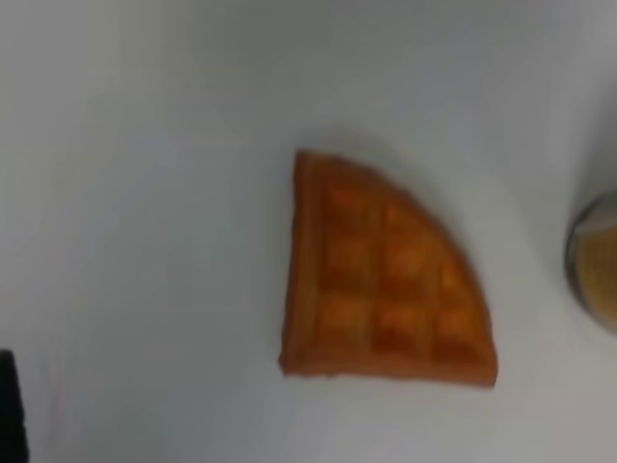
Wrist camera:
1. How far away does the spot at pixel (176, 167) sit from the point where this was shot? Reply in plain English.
Looking through the camera, the spot at pixel (176, 167) is about 29.9 cm away.
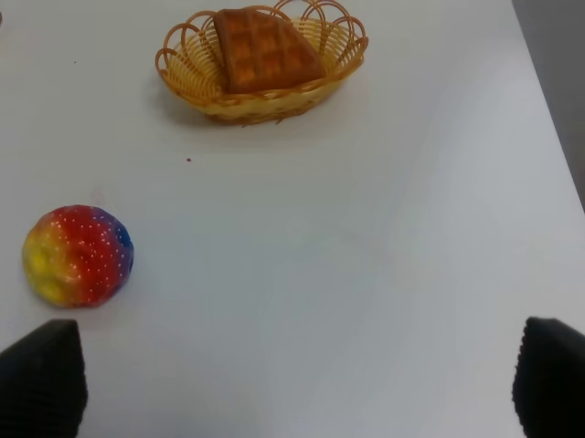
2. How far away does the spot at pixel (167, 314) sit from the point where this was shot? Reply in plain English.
Looking through the camera, the spot at pixel (167, 314) is about 36.6 cm away.
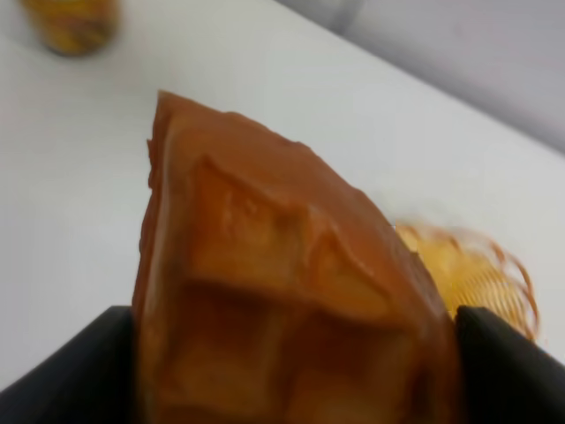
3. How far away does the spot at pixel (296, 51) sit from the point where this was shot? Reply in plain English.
Looking through the camera, the spot at pixel (296, 51) is about 39.6 cm away.
